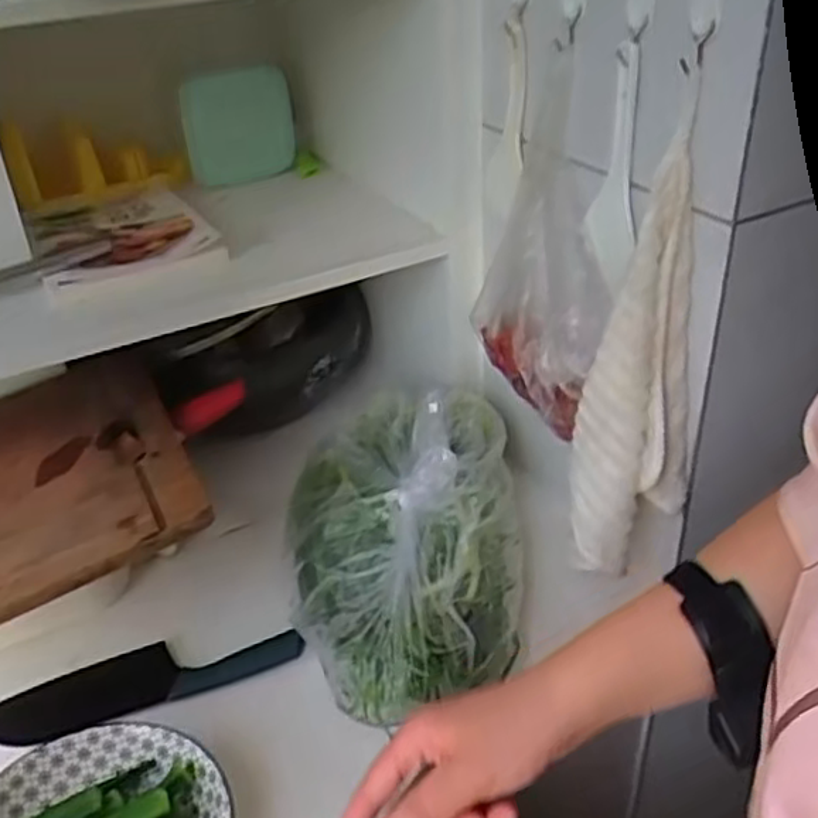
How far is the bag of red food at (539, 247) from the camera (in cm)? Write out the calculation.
Endpoints: (569, 44), (564, 440)
Actual size ≈ 36.0 cm
Apparent size = √((569 − 564)² + (440 − 44)²) = 396 px
Focal length ≈ 870 px
Distance from the camera = focal length × actual size / apparent size = 870 × 36.0 / 396 = 79.1 cm
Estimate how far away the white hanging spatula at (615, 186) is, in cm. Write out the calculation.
Endpoints: (622, 42), (615, 293)
Actual size ≈ 20.0 cm
Apparent size = √((622 − 615)² + (293 − 42)²) = 251 px
Distance from the camera = focal length × actual size / apparent size = 870 × 20.0 / 251 = 69.3 cm
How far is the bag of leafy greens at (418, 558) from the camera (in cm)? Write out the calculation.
Endpoints: (391, 393), (391, 728)
Actual size ≈ 31.2 cm
Apparent size = 728 − 393 = 335 px
Distance from the camera = focal length × actual size / apparent size = 870 × 31.2 / 335 = 81.0 cm
